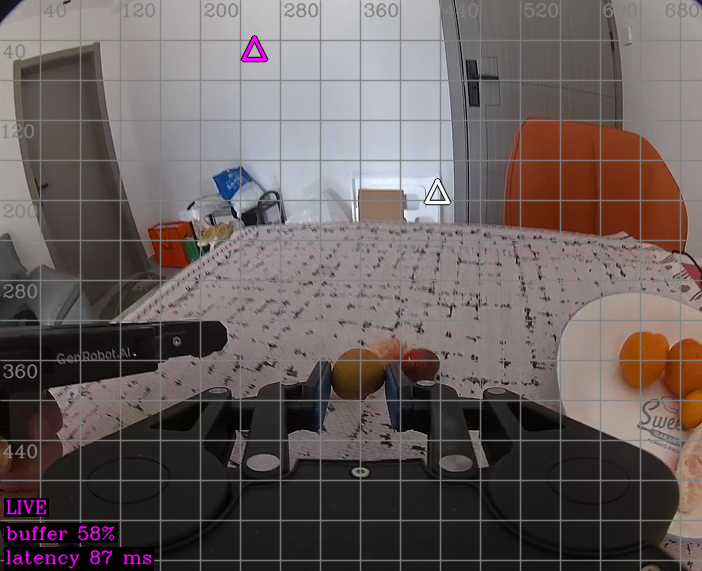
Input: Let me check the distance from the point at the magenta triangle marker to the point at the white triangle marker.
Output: About 52.0 in
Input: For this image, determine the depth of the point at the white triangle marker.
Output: About 61.8 in
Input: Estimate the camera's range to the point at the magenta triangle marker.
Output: About 55.3 in
